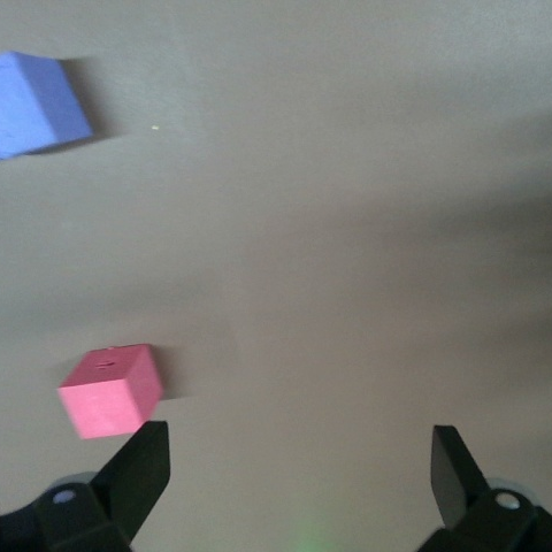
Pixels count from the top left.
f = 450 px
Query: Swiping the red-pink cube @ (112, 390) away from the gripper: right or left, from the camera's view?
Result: left
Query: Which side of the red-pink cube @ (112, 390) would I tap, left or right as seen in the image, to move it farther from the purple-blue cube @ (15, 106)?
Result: left
